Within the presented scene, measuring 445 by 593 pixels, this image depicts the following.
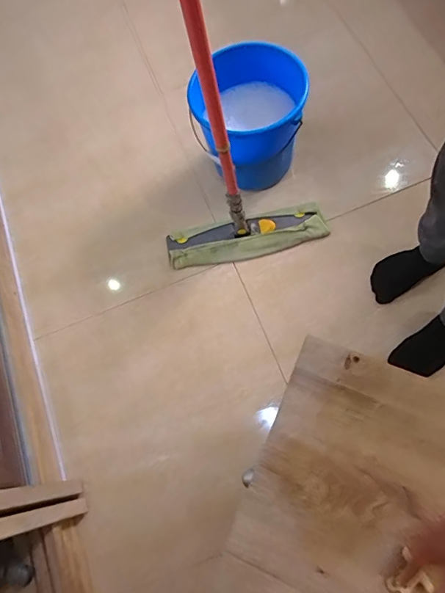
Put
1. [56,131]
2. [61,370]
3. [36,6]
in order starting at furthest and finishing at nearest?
[36,6]
[56,131]
[61,370]

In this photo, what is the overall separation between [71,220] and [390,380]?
36.83 inches

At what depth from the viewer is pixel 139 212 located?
1.152 m

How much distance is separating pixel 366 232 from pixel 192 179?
0.473 meters

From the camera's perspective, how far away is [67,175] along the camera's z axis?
4.029ft

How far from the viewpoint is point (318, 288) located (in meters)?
1.013

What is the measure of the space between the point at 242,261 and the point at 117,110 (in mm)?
651

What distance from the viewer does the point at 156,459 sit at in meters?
0.919

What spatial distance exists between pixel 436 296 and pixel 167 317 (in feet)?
2.034

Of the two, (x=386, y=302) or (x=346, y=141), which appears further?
(x=346, y=141)

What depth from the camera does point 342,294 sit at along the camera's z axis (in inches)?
39.36

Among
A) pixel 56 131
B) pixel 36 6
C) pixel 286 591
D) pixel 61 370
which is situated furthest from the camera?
pixel 36 6

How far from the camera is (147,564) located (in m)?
0.873

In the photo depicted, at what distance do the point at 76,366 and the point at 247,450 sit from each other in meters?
0.443

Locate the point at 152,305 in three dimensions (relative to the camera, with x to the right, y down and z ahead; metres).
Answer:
(-0.173, 0.023, 1.050)

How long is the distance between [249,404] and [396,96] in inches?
34.55

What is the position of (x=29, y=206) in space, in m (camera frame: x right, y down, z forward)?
(-0.535, -0.249, 1.177)

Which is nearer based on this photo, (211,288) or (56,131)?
(211,288)

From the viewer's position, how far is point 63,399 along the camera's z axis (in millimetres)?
982

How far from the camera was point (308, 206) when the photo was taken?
3.459ft

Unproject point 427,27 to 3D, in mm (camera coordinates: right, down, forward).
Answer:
(588, -773, 1224)

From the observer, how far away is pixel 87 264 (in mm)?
1113
